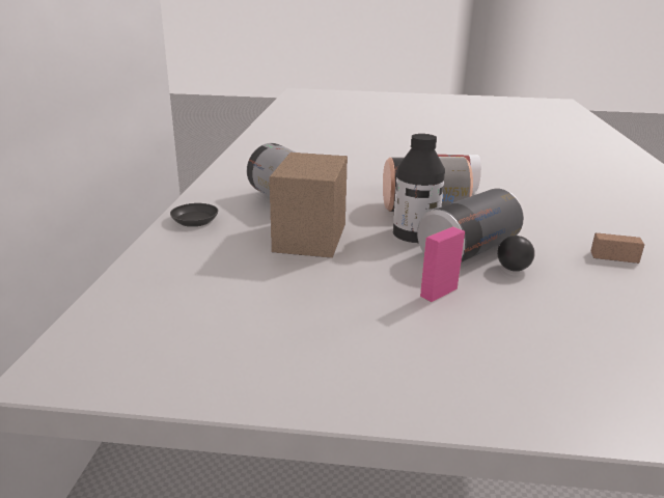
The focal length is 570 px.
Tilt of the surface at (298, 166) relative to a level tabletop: 0 degrees
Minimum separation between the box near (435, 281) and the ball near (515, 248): 7 cm
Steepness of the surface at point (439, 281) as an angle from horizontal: 90 degrees
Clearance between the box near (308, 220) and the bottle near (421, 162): 6 cm
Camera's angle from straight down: 64 degrees
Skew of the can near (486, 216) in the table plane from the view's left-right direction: 41 degrees
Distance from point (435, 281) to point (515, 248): 11 cm
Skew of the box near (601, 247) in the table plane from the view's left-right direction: 13 degrees
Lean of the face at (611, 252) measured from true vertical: 0 degrees
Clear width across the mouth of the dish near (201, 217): 6 cm
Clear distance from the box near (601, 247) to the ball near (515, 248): 9 cm
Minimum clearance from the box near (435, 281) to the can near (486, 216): 2 cm
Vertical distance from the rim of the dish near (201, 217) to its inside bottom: 1 cm
